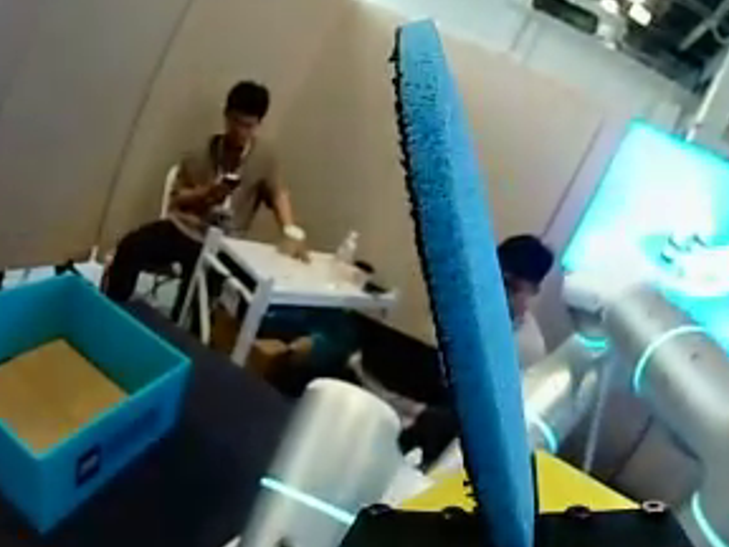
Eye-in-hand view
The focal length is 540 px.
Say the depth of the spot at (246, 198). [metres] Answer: 2.60
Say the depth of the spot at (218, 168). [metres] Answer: 2.45
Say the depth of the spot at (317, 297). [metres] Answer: 1.96
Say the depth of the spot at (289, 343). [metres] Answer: 2.00
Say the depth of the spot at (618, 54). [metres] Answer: 6.50
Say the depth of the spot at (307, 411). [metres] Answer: 0.47
